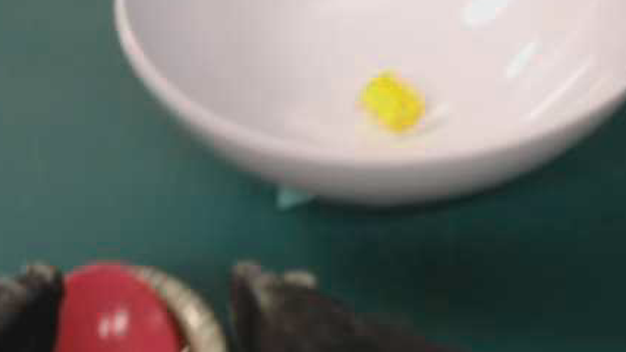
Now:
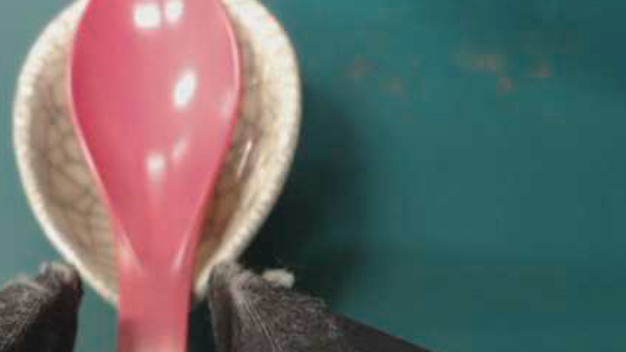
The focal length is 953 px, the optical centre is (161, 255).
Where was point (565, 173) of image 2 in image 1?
out of view
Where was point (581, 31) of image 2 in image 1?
[472, 283]
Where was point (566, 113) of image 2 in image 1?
out of view
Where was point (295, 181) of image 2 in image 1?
out of view
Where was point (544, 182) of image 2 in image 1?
out of view
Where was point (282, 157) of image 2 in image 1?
out of view
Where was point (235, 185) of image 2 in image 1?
out of view
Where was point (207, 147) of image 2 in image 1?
out of view
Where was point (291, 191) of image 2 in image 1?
out of view
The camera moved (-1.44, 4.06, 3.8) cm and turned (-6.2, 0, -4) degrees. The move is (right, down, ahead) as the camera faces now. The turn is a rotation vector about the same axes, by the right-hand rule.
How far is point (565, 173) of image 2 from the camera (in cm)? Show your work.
In image 1: out of view, so can't triangulate
Estimated depth: about 21.8 cm
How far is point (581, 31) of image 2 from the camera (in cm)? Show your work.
In image 1: (472, 283)
Lens distortion: small
Corrected for the turn = (472, 283) rotated by (6.2, 0, 4) degrees = (473, 202)
Shift in y = 202 - 31 = 171 px
Pixels from centre = 202 - 255 = -53 px
Depth = (focal length * move down - pixels from centre * move ahead) / shift = (953 * 4.06 - (-53) * 3.8) / 171 = (3869.18 - (-201.4)) / 171 = 4070.58 / 171 = 23.8 cm
